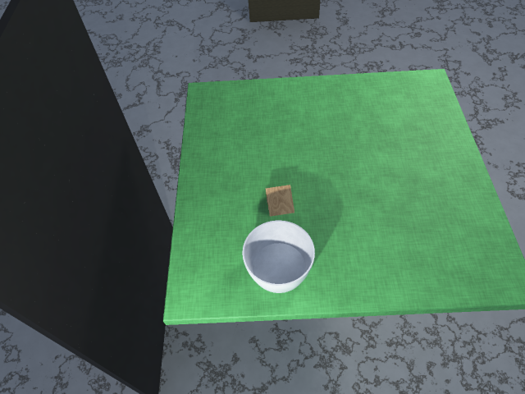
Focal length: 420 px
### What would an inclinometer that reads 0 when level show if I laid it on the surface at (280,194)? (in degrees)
29

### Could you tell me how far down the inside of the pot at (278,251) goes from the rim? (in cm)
7

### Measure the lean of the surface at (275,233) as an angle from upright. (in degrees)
12

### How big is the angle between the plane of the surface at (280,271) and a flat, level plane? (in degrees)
0

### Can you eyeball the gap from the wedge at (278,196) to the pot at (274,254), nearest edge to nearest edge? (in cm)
7

